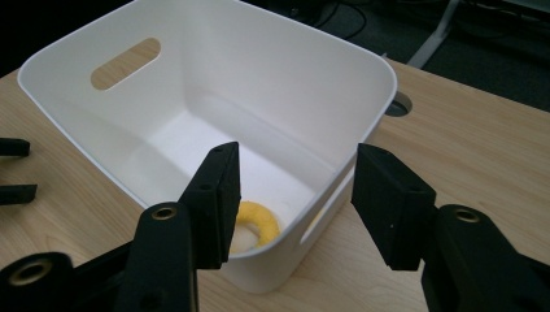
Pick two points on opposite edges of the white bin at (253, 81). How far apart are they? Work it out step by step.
True size ≈ 24.1 cm
Edges: (133, 196), (285, 18)
Apparent size = √((285 - 133)² + (196 - 18)²) = 234 px
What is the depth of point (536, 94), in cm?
122.9
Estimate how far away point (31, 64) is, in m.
0.226
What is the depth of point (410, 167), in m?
0.319
